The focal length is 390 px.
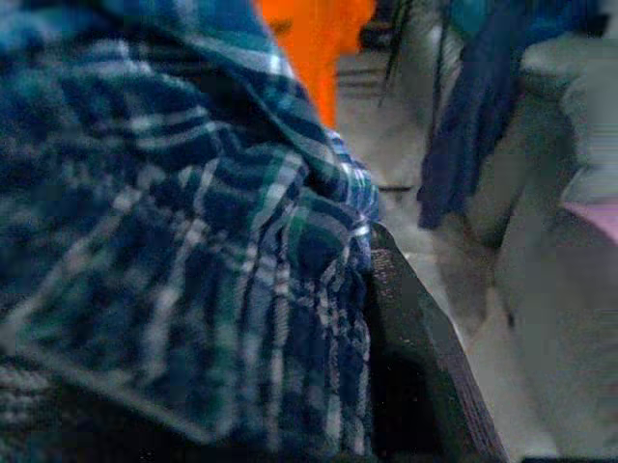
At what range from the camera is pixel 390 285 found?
0.068 metres

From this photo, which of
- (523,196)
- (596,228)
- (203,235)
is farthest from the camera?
(523,196)

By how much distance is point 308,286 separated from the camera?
0.062 meters

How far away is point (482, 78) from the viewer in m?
0.604

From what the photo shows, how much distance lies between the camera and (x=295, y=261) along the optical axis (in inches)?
2.50

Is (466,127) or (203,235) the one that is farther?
(466,127)

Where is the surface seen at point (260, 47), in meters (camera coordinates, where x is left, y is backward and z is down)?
(0.008, -0.064, -0.029)

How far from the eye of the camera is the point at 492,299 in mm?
959

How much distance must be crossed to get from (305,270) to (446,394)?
0.027 metres

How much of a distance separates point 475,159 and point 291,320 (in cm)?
70.8

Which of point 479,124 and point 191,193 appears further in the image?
point 479,124

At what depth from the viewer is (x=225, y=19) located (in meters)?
0.062

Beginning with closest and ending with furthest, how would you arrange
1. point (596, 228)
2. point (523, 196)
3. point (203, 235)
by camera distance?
point (203, 235)
point (596, 228)
point (523, 196)

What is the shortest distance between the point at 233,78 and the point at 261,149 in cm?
1.2

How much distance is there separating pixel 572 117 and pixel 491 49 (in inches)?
7.44

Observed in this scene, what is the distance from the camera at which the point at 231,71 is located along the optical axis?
0.063 m

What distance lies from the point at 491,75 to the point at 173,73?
67.2 cm

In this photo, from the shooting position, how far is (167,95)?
60 millimetres

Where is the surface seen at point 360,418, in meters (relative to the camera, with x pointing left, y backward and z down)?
(-0.008, -0.057, 0.028)

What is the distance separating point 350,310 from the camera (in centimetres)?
6.4

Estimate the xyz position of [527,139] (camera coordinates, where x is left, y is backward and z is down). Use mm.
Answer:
(-443, -790, -175)

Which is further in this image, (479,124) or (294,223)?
(479,124)
